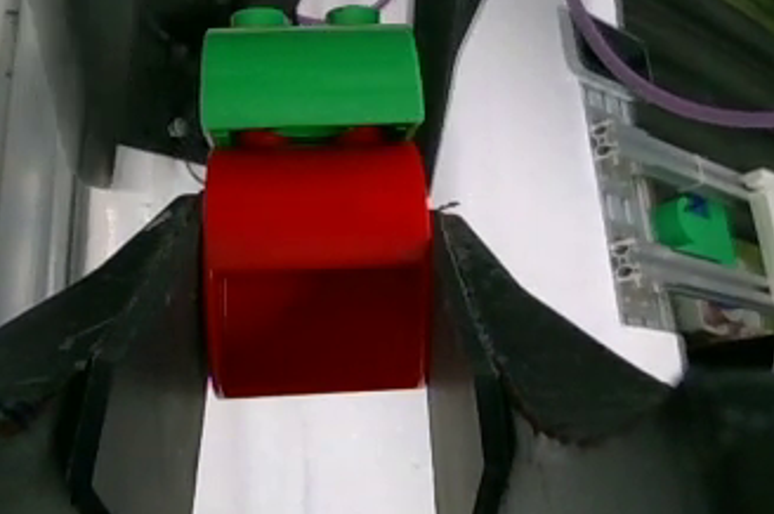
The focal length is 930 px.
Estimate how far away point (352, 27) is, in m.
0.138
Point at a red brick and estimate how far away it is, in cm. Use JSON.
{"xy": [315, 272], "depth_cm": 13.0}
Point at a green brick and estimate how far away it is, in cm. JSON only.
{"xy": [307, 83], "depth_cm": 13.3}
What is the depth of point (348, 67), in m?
0.134
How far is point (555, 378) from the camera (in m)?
0.080
